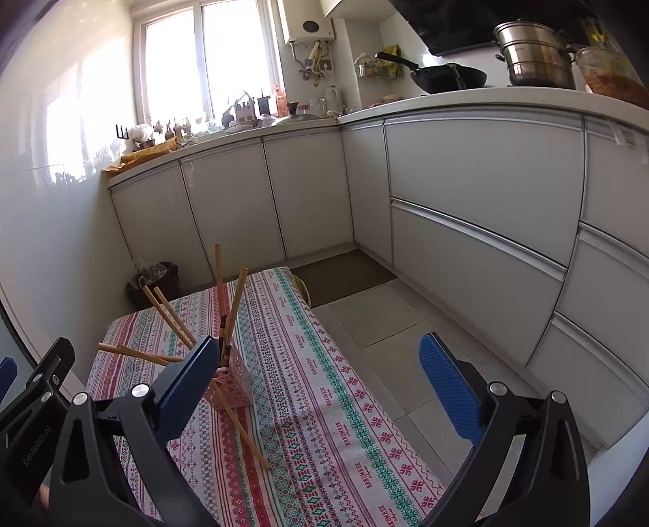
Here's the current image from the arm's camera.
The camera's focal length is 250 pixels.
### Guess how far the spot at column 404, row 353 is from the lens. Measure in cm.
76.2

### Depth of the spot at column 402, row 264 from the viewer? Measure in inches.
40.1

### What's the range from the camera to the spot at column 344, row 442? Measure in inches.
10.7

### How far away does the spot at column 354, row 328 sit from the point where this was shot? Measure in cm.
91.4

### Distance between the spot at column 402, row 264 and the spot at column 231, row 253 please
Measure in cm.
81.5

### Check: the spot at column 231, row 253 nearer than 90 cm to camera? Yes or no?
No.

